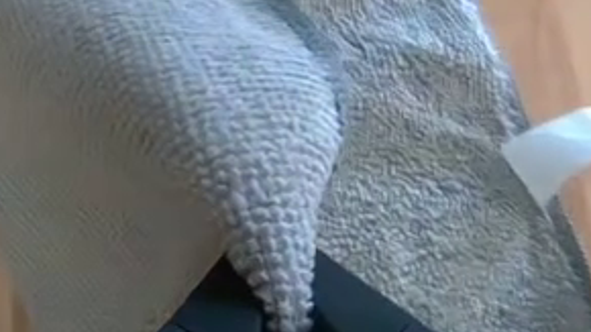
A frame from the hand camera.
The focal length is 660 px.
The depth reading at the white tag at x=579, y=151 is 21.7 cm.
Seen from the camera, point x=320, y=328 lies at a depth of 7.8 cm.
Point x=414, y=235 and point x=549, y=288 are 4.3 cm apart.
